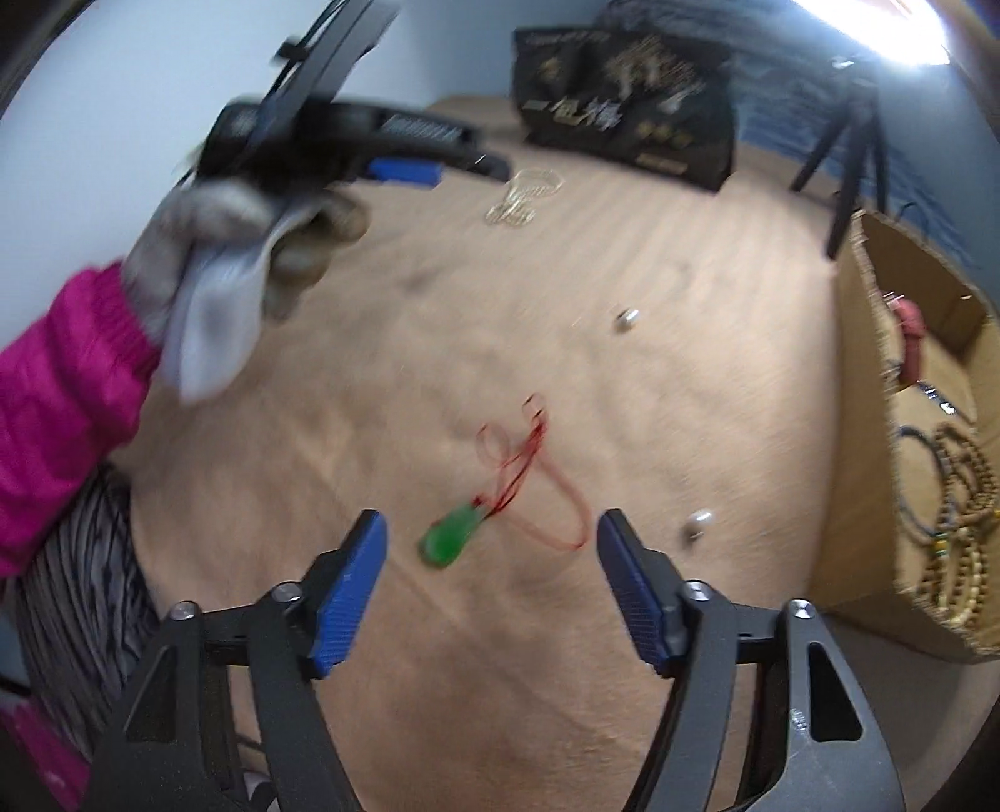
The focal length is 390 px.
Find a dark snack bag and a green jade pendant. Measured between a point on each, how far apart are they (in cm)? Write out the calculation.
Dark snack bag: pixel (644, 100), depth: about 24.0 cm
Green jade pendant: pixel (445, 539), depth: about 15.6 cm
Gap in the image plane: about 37.4 cm
Depth gap = 24.0 - 15.6 = 8.4 cm
Total distance = sqrt(gap in the image plane^2 + depth gap^2) = sqrt(37.4^2 + 8.4^2) = 38.3 cm
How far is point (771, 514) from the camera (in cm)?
13.1
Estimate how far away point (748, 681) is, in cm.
9.9
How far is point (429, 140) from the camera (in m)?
0.136
